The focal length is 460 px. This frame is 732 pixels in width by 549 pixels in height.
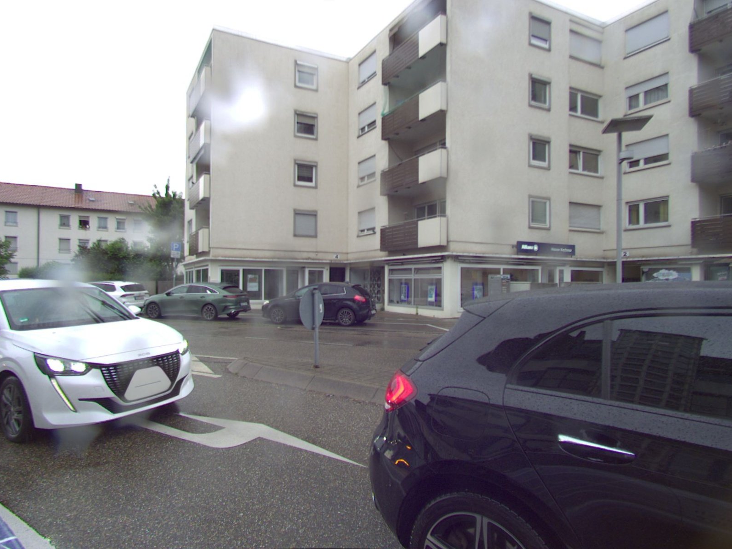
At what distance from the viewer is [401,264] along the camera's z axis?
2197 centimetres

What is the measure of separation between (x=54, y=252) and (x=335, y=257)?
39.0m

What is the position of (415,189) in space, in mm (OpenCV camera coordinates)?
(2328, -3895, 21783)

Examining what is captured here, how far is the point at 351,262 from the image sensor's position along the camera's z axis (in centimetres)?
2573

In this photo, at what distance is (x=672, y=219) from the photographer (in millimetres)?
21475

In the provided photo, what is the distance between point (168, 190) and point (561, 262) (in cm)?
3026

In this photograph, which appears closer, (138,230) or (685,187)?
(685,187)

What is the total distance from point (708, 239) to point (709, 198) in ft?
7.26

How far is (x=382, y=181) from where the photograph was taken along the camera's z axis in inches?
904

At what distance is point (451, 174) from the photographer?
19.2 meters

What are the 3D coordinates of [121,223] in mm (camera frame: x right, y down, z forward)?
(-28744, -5812, 51769)

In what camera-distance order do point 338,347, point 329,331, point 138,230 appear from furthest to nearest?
1. point 138,230
2. point 329,331
3. point 338,347

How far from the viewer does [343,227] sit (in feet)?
88.2

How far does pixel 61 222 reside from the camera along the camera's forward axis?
159ft

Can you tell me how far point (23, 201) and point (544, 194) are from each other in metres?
52.4

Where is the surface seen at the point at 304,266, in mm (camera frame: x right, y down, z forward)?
(-3522, -466, 25575)

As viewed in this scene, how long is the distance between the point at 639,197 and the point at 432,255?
11.0 metres

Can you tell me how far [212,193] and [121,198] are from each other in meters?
39.6

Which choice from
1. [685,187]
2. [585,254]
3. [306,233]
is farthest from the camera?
[306,233]

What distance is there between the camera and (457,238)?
19.3m

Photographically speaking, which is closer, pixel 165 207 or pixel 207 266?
pixel 207 266

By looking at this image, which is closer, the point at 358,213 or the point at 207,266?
the point at 207,266

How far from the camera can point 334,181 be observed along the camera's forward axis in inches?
1049
